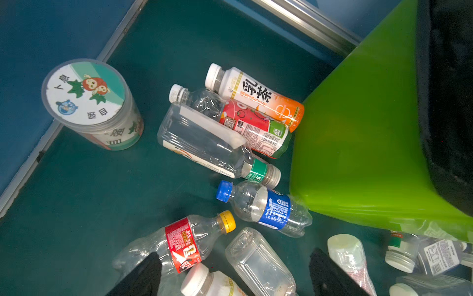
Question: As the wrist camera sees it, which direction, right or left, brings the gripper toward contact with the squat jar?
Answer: Left.

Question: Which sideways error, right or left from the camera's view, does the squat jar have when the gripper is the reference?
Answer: Left.

